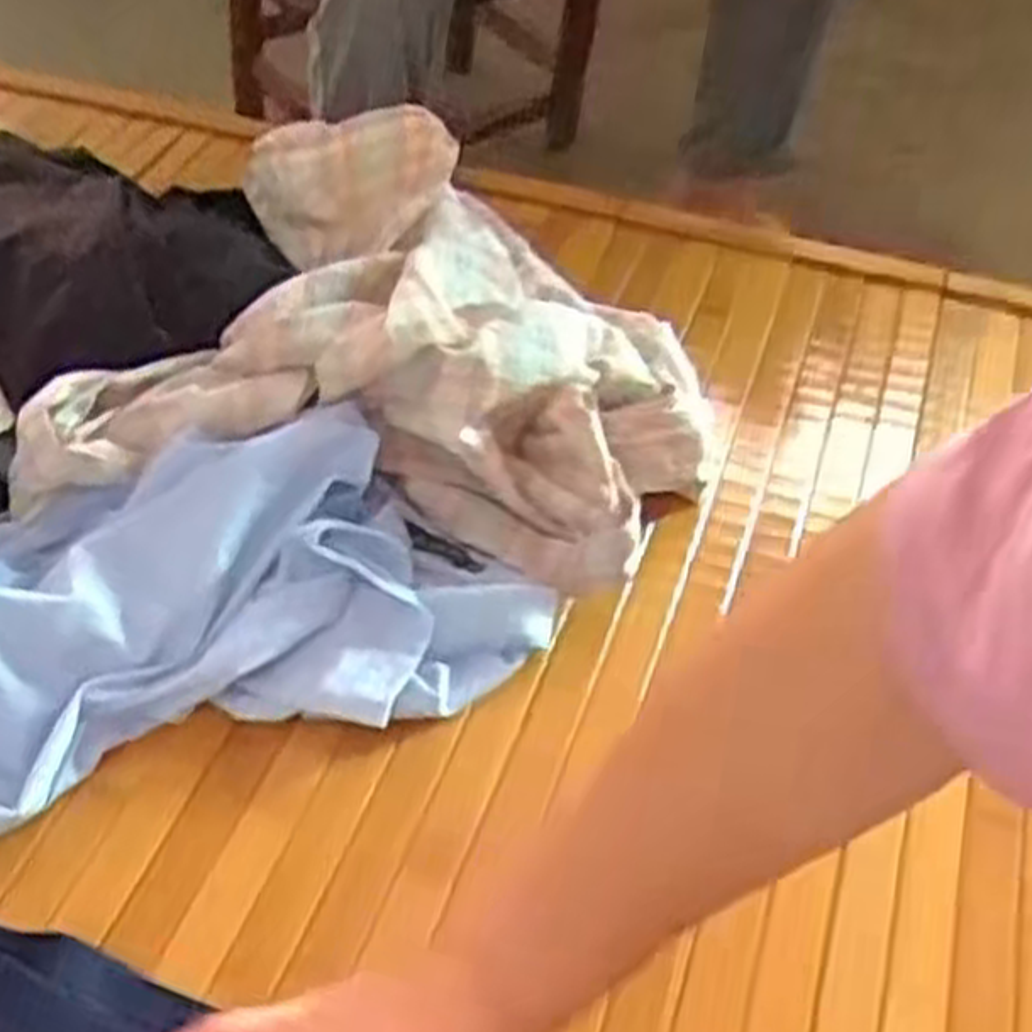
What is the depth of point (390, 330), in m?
0.682
